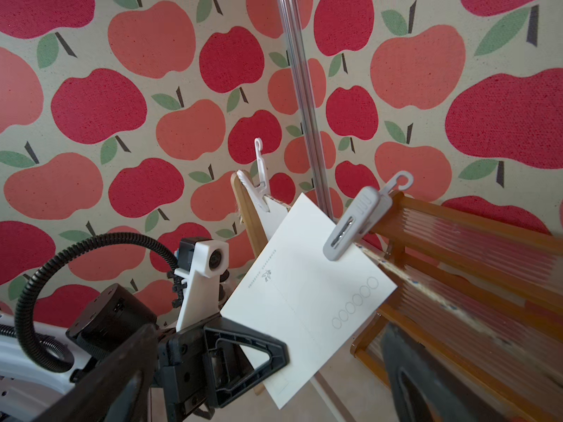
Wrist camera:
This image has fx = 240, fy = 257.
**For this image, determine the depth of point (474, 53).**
The scene depth at point (474, 53) is 39.1 cm.

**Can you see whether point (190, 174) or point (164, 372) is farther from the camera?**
Between point (190, 174) and point (164, 372), the greater distance from the camera belongs to point (190, 174).

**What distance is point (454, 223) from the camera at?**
Point (454, 223) lies at roughly 39.4 cm from the camera.

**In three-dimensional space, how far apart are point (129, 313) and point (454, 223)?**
From point (129, 313) to point (454, 223) it is 46.0 cm.

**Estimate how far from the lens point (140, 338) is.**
The camera's distance to point (140, 338) comes out to 8.5 cm.

